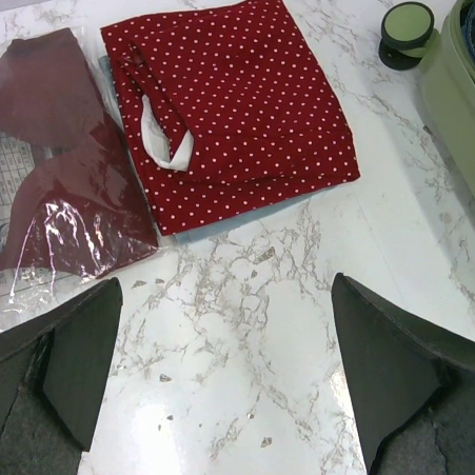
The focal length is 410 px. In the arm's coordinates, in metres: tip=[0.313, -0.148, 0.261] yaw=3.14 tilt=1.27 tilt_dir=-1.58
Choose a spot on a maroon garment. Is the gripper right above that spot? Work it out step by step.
Maroon garment: pixel (46, 182)
Spot straight below the gripper: (227, 358)
Gap right in the picture ≈ -0.174 m
Gap up in the picture ≈ 0.161 m
Picture right, in the arm's axes = (cos(yaw), sin(yaw)) = (cos(3.14), sin(3.14)) = (-1.000, 0.002)
Picture up, in the arm's axes = (-sin(yaw), cos(yaw)) = (-0.002, -1.000)
Move = gap right × picture right + gap up × picture up = -0.174 × (-1.000, 0.002) + 0.161 × (-0.002, -1.000) = (0.174, -0.161) m
Target = tip + move = (0.313, -0.148) + (0.174, -0.161) = (0.487, -0.309) m
Length of the move = √(0.174² + (-0.161)²) = 0.237 m
Lined up (within 0.02 m)? 0.237 ≥ 0.02, so no
